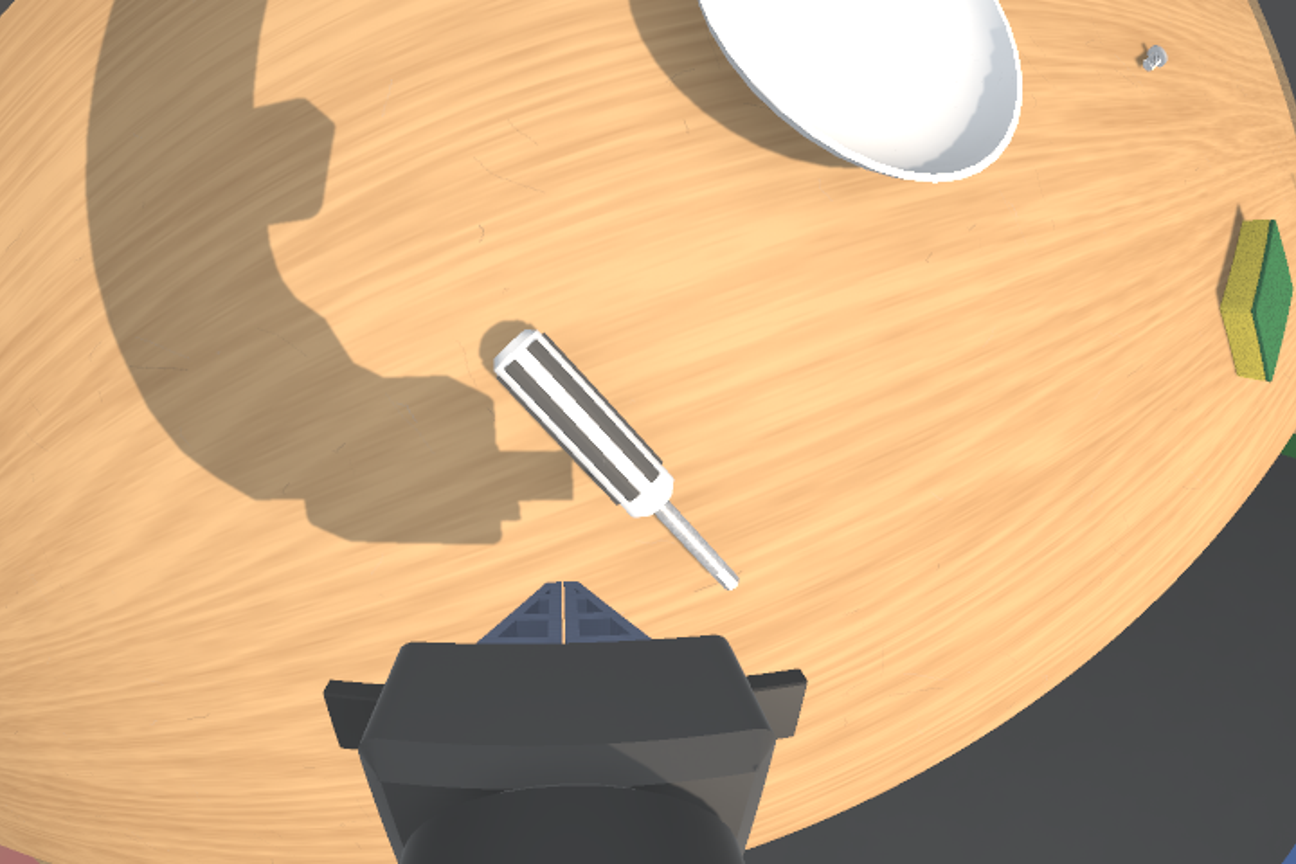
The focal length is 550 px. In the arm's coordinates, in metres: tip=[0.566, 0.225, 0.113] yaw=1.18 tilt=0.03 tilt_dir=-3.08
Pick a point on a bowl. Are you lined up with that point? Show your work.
Bowl: at (882, 78)
Spot straight below the gripper: (562, 538)
Gap right in the picture ≈ 0.137 m
Gap up in the picture ≈ 0.194 m
Picture right, in the arm's axes = (cos(yaw), sin(yaw)) = (cos(1.18), sin(1.18)) = (0.381, 0.925)
Picture up, in the arm's axes = (-sin(yaw), cos(yaw)) = (-0.925, 0.381)
Move = gap right × picture right + gap up × picture up = 0.137 × (0.381, 0.925) + 0.194 × (-0.925, 0.381) = (-0.127, 0.201) m
Goal = tip + move = (0.566, 0.225) + (-0.127, 0.201) = (0.439, 0.426) m
Length of the move = √((-0.127)² + 0.201²) = 0.238 m
Lined up (within 0.02 m)? 0.238 ≥ 0.02, so no
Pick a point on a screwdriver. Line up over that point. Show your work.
Screwdriver: at (598, 438)
Spot straight below the gripper: (562, 538)
Gap right in the picture ≈ 0.012 m
Gap up in the picture ≈ 0.044 m
Picture right, in the arm's axes = (cos(yaw), sin(yaw)) = (cos(1.18), sin(1.18)) = (0.381, 0.925)
Picture up, in the arm's axes = (-sin(yaw), cos(yaw)) = (-0.925, 0.381)
Move = gap right × picture right + gap up × picture up = 0.012 × (0.381, 0.925) + 0.044 × (-0.925, 0.381) = (-0.036, 0.028) m
Goal = tip + move = (0.566, 0.225) + (-0.036, 0.028) = (0.530, 0.253) m
Length of the move = √((-0.036)² + 0.028²) = 0.046 m
Lined up to begin with (within 0.02 m)? 0.046 ≥ 0.02, so no
